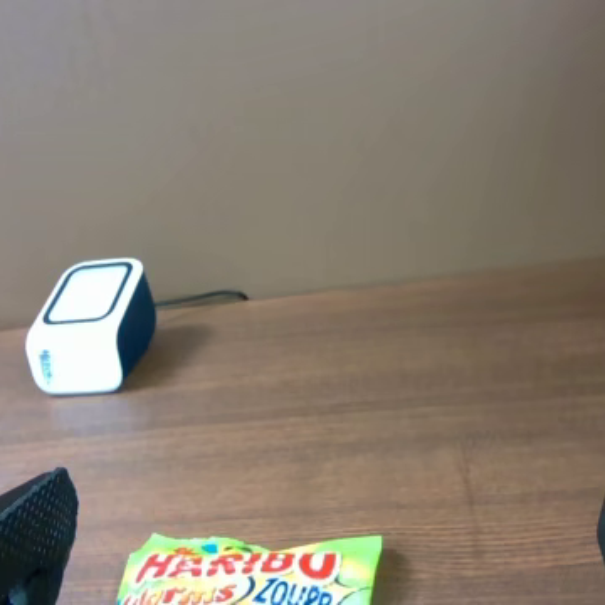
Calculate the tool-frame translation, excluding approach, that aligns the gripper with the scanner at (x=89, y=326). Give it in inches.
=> left: 8.8in and down: 5.9in
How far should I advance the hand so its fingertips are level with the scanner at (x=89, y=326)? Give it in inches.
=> about 14.0in
